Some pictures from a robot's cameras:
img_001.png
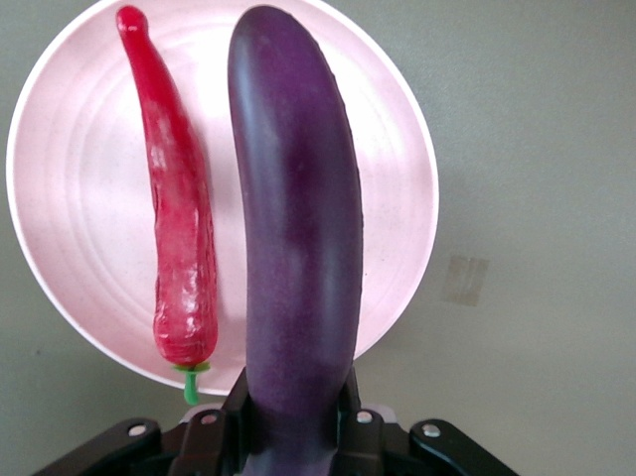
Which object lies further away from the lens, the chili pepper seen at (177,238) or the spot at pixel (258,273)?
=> chili pepper seen at (177,238)
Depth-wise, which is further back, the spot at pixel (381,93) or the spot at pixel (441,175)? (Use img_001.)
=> spot at pixel (441,175)
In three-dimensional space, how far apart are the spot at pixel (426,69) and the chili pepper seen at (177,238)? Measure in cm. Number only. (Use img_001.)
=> 14.7
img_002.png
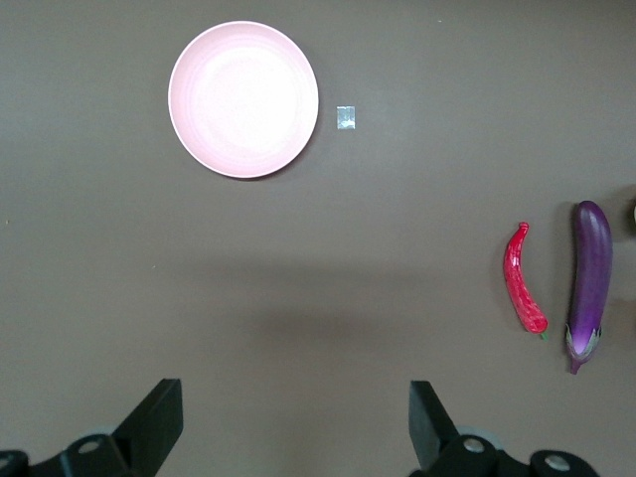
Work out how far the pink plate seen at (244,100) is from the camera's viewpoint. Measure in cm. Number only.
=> 51.8
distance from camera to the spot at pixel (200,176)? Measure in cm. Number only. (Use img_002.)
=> 54.0
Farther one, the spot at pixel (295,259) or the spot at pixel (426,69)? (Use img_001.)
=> spot at pixel (426,69)
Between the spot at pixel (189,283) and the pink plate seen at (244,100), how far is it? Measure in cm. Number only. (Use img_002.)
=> 27.2
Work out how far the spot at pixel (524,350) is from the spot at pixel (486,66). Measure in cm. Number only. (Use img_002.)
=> 40.5
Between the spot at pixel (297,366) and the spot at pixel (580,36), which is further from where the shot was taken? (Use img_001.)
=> spot at pixel (580,36)
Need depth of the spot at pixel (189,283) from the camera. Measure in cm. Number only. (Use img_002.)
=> 56.4
